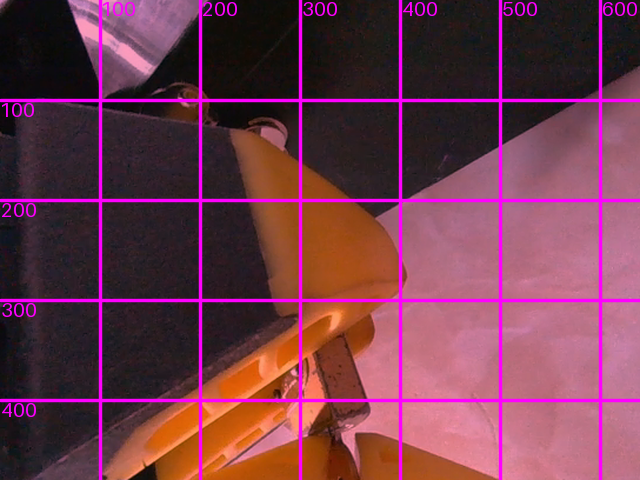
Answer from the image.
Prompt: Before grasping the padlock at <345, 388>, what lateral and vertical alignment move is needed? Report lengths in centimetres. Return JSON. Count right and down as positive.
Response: {"right_cm": 0, "down_cm": -2}

